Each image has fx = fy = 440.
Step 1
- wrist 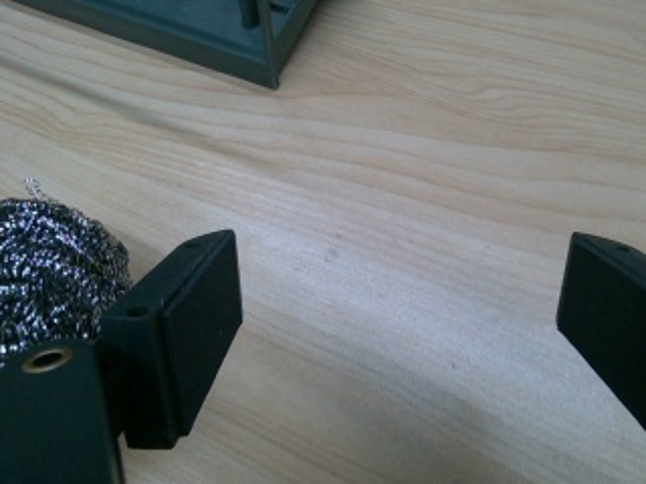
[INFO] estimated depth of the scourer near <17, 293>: 100 mm.
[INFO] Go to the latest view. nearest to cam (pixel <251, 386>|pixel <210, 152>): Pixel <251, 386>.
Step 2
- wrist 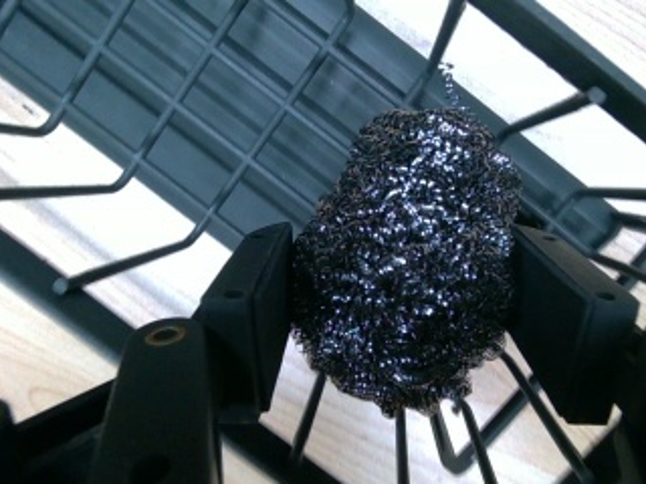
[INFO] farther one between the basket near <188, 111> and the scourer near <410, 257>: The basket.
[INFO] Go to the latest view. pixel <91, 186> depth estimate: 188 mm.
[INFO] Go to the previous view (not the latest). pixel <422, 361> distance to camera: 132 mm.
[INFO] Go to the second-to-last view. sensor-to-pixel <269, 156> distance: 180 mm.
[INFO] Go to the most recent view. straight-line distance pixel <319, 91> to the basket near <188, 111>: 46 mm.
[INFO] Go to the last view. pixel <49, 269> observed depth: 86 mm.
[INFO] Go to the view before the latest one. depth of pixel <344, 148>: 180 mm.
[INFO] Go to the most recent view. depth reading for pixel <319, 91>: 138 mm.
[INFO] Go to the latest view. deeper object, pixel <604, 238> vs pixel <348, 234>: Pixel <604, 238>.
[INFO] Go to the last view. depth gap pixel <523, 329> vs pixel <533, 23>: 21 mm.
